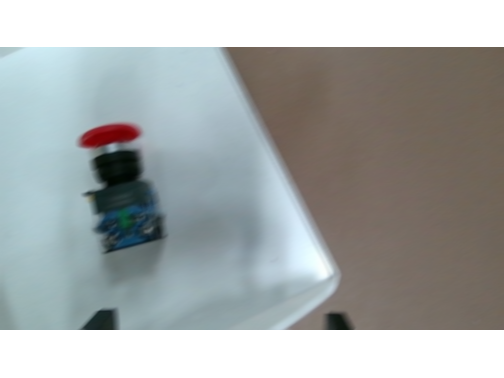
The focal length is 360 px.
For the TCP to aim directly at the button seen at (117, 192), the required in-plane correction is 7.1 centimetres to the left and 5.2 centimetres up.
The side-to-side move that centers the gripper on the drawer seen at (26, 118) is 15.4 centimetres to the left.
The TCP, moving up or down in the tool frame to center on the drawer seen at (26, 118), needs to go 10.3 centimetres up.
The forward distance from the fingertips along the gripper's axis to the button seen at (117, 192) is 6.7 centimetres.
